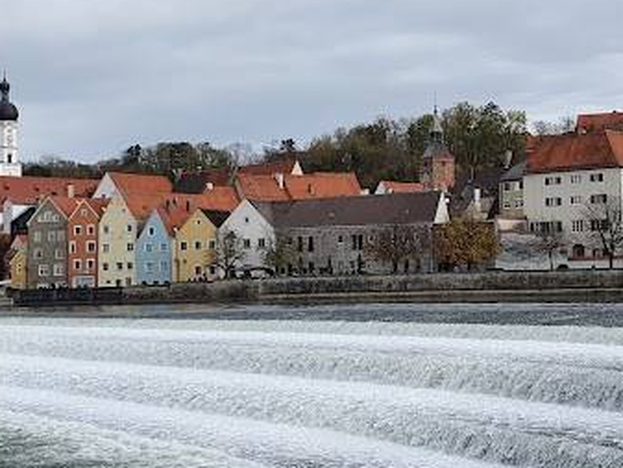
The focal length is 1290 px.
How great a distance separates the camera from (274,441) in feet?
79.9

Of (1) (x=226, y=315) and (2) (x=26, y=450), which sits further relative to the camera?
(1) (x=226, y=315)

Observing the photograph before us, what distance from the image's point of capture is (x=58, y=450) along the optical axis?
25.3 meters

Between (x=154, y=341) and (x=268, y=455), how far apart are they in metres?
15.8

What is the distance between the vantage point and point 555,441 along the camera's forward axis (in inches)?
760

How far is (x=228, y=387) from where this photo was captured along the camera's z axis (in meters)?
30.2

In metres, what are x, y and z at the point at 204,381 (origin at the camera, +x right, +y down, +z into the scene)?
(-2.60, 3.60, 31.63)

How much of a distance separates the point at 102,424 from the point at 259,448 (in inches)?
231

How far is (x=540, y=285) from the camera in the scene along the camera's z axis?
65.5 metres

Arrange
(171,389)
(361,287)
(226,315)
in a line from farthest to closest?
(361,287)
(226,315)
(171,389)

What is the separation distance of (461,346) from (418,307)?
82.5 ft

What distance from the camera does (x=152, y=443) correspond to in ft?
83.7

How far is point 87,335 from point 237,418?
651 inches

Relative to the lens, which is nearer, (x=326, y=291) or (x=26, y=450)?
(x=26, y=450)

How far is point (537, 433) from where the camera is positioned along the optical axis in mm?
20575

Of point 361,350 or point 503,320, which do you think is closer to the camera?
point 361,350

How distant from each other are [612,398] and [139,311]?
52.1 meters

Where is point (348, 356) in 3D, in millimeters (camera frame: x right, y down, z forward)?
(880, 2880, 30445)

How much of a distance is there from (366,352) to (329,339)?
268 inches

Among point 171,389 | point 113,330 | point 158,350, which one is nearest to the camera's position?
point 171,389

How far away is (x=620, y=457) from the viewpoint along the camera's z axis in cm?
1788

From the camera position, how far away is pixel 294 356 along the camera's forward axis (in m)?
32.0

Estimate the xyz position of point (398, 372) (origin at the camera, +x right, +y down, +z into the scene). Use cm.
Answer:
(192, 306, 2836)
